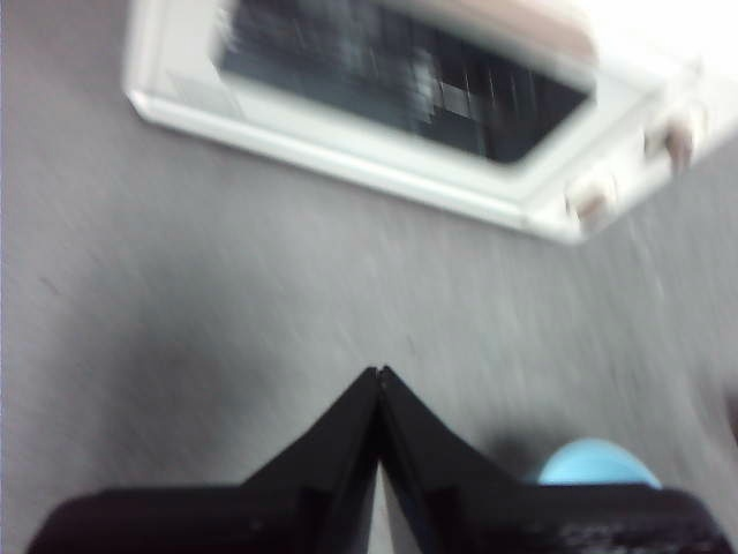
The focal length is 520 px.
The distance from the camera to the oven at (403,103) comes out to 33.2 cm.
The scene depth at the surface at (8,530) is 22.0 cm.
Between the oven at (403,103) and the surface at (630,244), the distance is 31.6 cm.
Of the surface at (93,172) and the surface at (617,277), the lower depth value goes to the surface at (93,172).
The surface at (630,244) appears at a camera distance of 52.7 cm.
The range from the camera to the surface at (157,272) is 29.9 cm.
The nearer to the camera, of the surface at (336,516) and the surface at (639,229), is the surface at (336,516).
